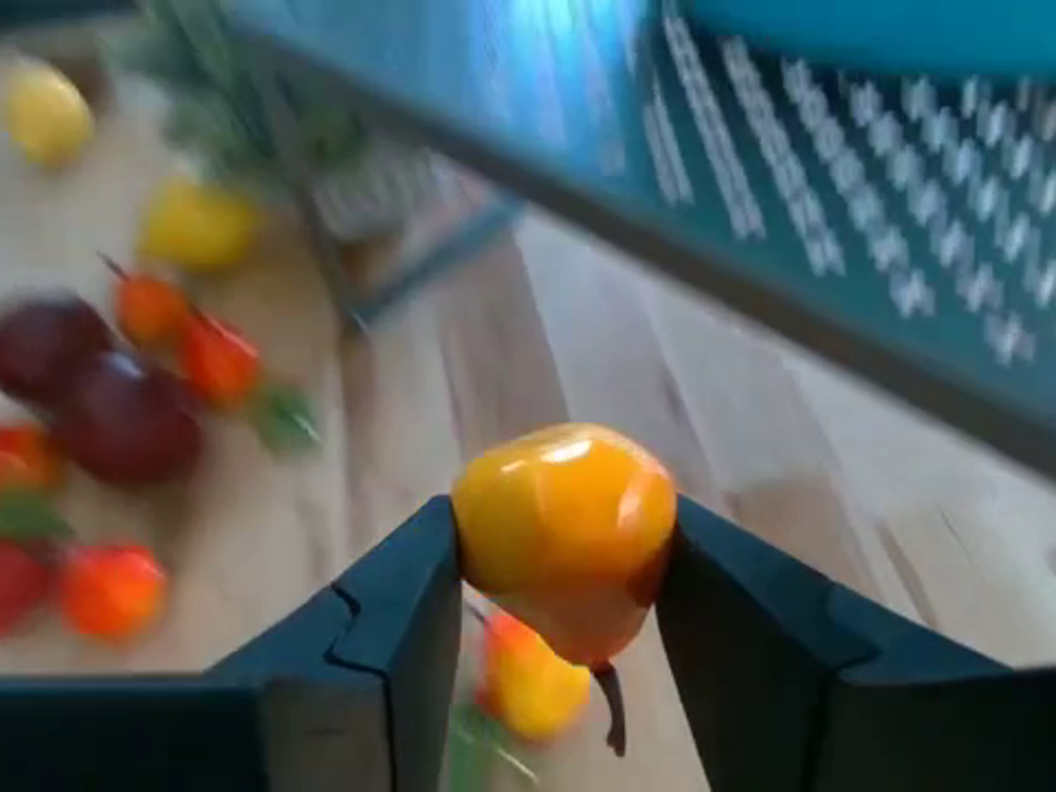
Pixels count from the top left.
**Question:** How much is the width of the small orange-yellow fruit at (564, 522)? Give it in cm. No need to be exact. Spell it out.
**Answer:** three centimetres

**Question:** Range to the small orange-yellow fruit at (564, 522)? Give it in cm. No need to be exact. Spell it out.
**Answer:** nine centimetres

